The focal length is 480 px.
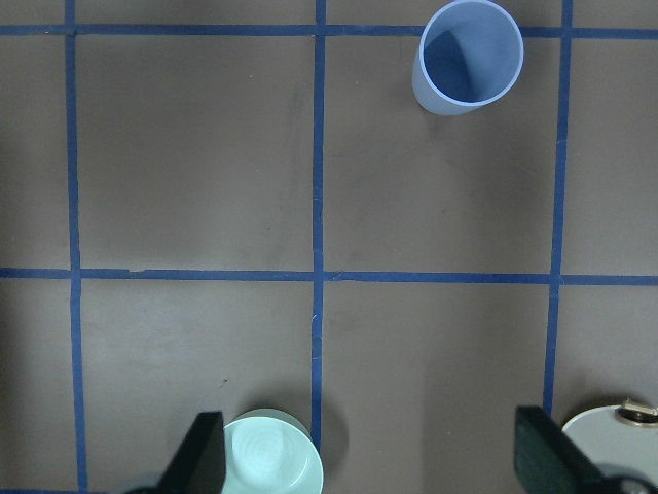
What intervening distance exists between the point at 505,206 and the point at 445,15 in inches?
7.53

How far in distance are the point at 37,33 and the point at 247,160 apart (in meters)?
0.234

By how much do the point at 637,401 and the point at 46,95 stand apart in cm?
66.9

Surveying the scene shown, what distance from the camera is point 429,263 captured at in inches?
18.82

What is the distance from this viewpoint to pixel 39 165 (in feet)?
1.545

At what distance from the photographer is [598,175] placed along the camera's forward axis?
1.534 feet

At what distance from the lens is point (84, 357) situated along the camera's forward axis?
490 mm

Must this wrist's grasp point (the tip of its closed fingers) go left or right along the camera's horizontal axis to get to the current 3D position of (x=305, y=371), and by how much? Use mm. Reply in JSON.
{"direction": "left", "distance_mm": 37}

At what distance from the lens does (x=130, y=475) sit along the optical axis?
1.648 ft

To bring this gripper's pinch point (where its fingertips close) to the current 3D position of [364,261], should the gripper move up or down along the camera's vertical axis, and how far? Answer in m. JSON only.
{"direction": "up", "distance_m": 0.045}

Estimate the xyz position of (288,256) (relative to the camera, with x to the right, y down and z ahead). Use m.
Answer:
(-0.042, 0.008, 0.478)

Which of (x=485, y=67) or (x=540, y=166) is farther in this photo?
(x=540, y=166)

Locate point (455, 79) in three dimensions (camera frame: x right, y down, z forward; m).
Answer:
(0.121, -0.162, 0.458)

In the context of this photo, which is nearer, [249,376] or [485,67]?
[485,67]

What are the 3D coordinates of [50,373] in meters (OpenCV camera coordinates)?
(-0.288, 0.128, 0.491)

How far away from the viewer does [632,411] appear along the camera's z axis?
45.1 cm

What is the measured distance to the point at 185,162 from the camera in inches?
18.49

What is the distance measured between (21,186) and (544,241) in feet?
1.717

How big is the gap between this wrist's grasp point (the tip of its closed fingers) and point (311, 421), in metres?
0.358

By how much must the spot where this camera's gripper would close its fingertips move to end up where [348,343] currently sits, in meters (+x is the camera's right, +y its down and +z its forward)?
(0.006, 0.039, 0.326)

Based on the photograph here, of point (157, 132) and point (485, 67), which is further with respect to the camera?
point (157, 132)

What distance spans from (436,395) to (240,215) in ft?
0.891

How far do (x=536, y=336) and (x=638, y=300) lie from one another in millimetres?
109

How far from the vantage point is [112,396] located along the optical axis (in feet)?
1.620

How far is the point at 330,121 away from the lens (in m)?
0.465
